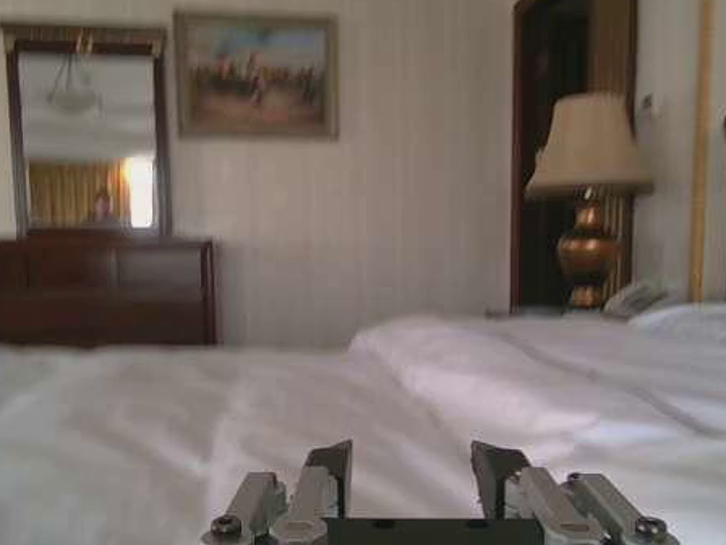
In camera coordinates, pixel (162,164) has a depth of 3.16 meters.
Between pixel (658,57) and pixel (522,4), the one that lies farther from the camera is pixel (522,4).
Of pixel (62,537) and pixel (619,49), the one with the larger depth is pixel (619,49).
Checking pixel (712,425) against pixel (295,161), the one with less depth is pixel (712,425).
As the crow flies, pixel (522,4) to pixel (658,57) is 1.28 meters.
